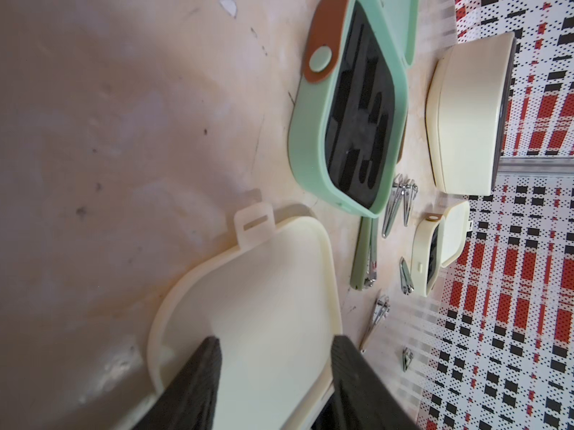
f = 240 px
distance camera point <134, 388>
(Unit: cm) 8 cm or so.
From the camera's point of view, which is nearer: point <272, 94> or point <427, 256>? Point <272, 94> is nearer the lens.
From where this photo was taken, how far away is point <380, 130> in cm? Estimated at 18 cm.
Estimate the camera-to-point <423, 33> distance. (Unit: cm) About 27 cm from the camera.
